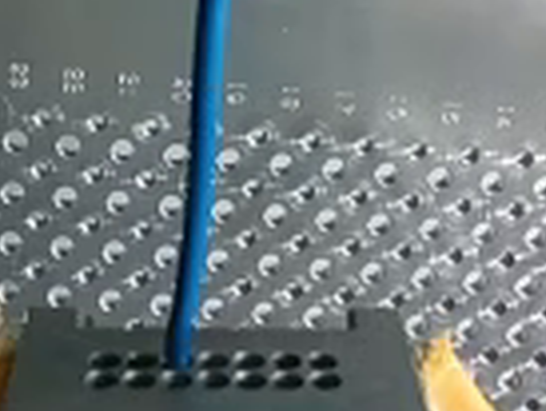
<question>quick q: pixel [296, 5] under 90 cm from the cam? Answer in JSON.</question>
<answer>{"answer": true}</answer>
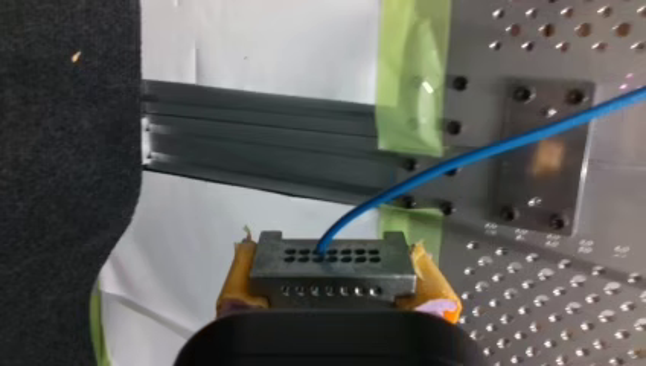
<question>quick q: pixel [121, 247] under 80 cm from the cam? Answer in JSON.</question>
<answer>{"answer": true}</answer>
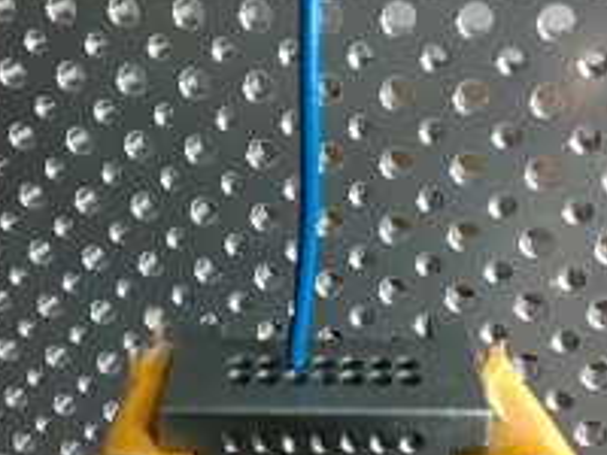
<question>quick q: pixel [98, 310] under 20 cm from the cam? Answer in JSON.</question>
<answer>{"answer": false}</answer>
